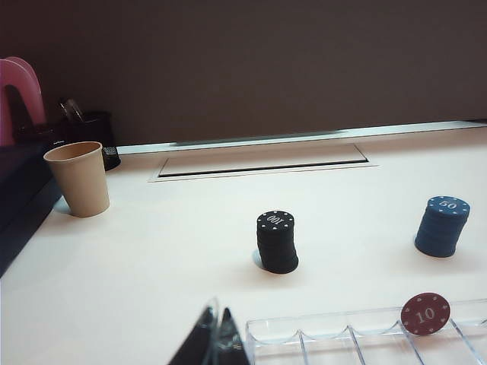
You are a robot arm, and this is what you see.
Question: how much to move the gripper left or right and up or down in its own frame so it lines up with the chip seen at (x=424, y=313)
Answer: right 14.1 cm, down 13.6 cm

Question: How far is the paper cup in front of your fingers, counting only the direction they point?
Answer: roughly 34.4 cm

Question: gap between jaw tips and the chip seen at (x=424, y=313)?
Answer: roughly 22.9 cm

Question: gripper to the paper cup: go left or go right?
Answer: left

